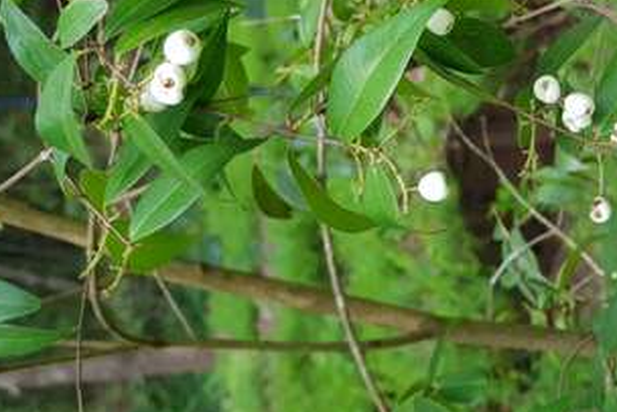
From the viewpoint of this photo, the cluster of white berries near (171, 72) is 69.3 cm away.
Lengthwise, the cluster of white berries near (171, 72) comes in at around 3.3 cm.
